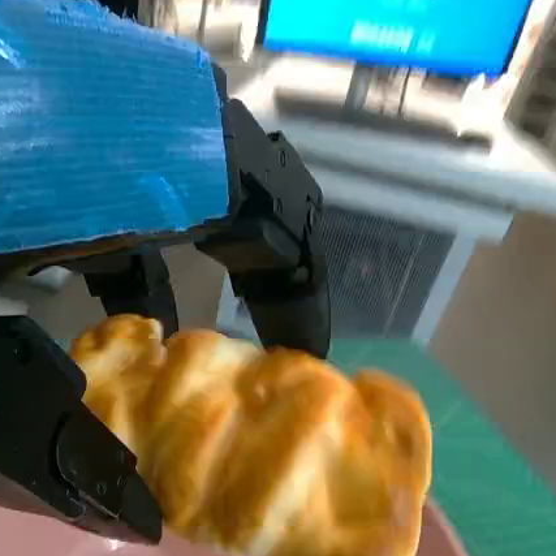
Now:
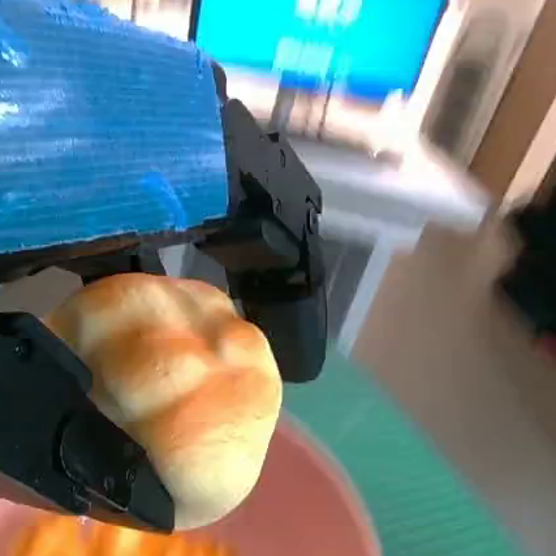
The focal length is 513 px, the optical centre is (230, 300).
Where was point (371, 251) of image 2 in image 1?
[452, 242]
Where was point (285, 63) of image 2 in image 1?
[361, 45]
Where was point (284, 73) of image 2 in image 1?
[359, 56]
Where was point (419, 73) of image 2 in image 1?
[513, 50]
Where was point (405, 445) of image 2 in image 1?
[494, 457]
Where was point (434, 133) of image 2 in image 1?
[520, 121]
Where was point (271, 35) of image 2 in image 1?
[345, 20]
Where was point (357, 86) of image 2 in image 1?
[440, 67]
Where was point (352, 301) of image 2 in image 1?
[428, 297]
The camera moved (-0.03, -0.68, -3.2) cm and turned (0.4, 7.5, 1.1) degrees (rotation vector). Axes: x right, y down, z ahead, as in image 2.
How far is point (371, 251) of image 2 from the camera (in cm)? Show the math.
In image 1: (452, 242)
Lens distortion: small
Corrected for the turn = (452, 242) rotated by (-0.4, -7.5, -1.1) degrees = (375, 245)
Shift in y = 245 - 251 = -6 px, too small to triangulate
Estimated depth ≈ 98.0 cm
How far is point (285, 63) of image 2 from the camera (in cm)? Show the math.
In image 1: (361, 45)
Lens distortion: small
Corrected for the turn = (361, 45) rotated by (-0.4, -7.5, -1.1) degrees = (286, 54)
Shift in y = 54 - 63 = -9 px, too small to triangulate
Estimated depth ≈ 117.9 cm
